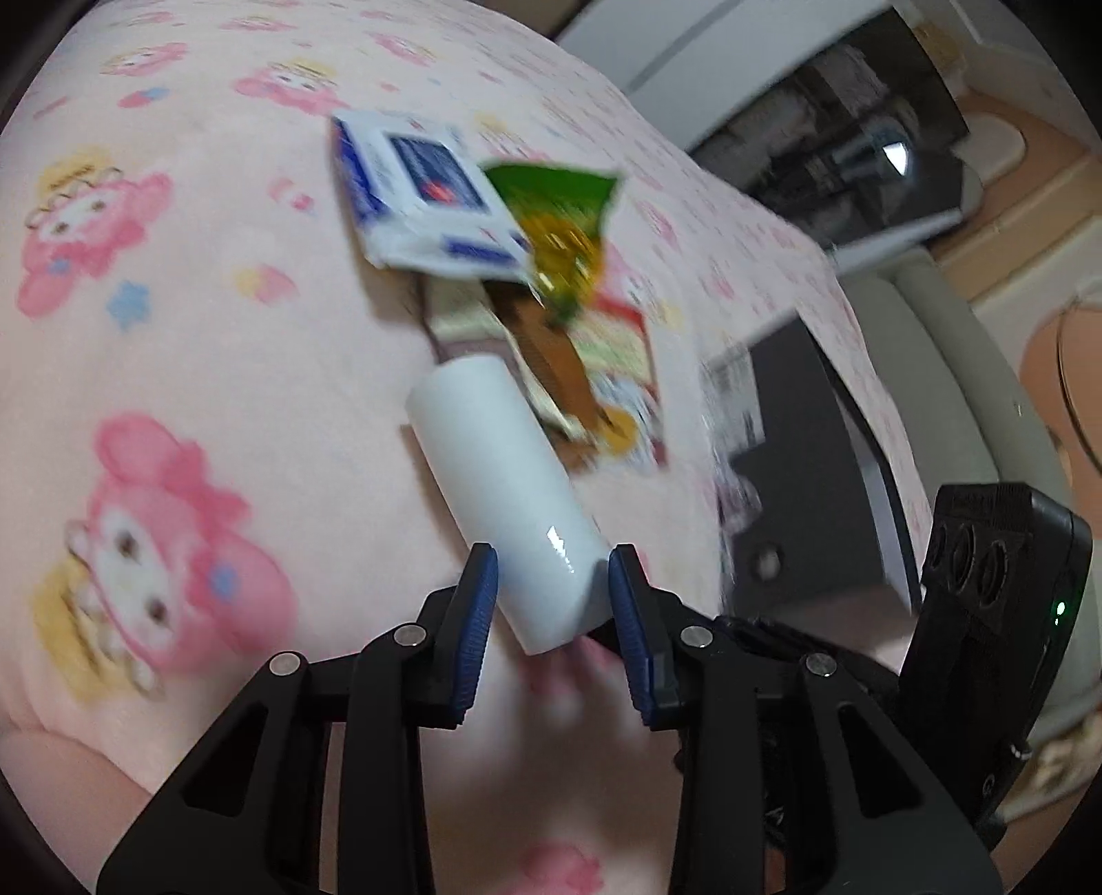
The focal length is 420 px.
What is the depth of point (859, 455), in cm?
42.4
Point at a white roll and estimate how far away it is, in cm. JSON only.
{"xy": [499, 474], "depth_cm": 13.5}
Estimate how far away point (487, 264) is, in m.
0.189
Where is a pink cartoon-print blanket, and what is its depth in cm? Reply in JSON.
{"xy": [220, 492], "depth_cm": 9.9}
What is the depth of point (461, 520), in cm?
14.0
